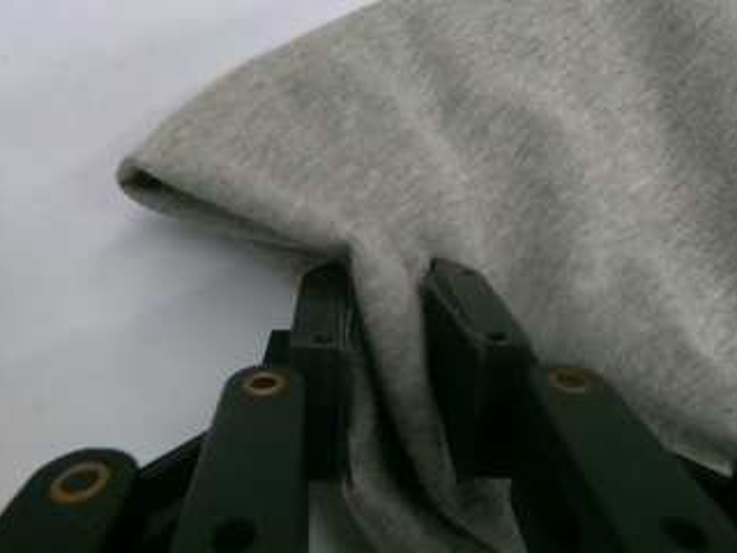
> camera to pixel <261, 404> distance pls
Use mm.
About 61 mm from the camera.
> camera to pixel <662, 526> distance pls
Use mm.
About 49 mm from the camera.
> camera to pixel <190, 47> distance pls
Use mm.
About 129 mm from the camera.
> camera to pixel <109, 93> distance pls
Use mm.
About 119 mm from the camera.
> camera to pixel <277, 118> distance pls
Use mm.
About 90 mm from the camera.
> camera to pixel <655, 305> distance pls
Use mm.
About 84 mm from the camera.
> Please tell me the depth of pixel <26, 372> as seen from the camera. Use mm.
Maybe 94 mm.
